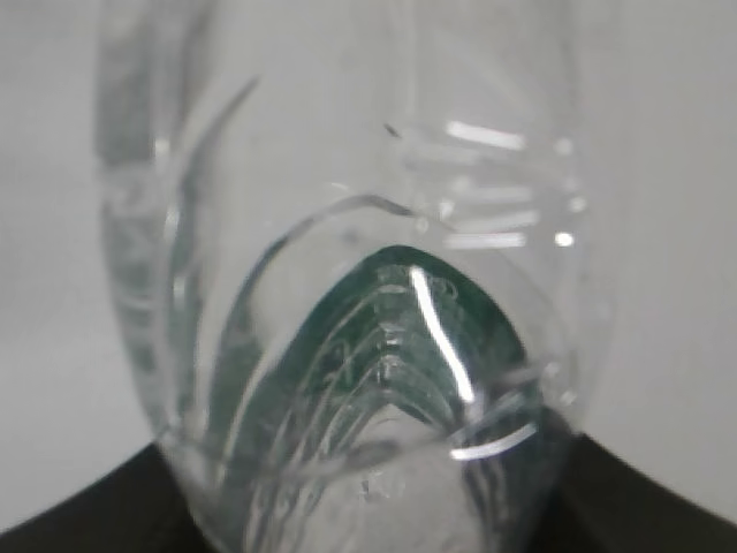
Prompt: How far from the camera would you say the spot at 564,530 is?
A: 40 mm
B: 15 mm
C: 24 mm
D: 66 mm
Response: D

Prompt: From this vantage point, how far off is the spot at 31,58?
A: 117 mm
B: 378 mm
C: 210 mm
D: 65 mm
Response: C

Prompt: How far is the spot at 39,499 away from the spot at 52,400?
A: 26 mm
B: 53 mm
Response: B

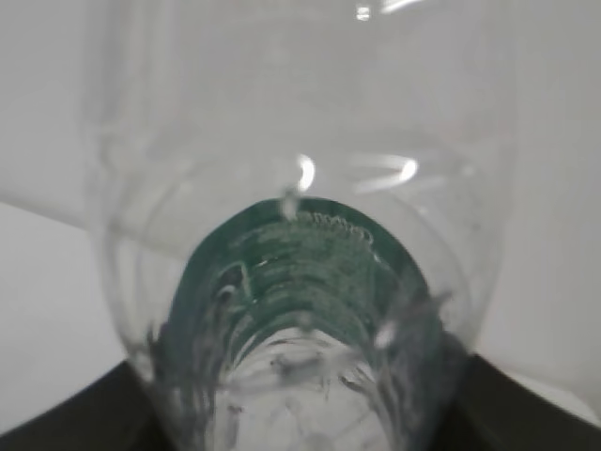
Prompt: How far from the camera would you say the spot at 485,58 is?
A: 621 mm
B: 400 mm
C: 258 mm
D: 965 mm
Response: B

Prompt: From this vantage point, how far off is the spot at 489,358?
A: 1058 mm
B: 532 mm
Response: B

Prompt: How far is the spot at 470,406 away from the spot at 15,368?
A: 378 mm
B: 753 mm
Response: A

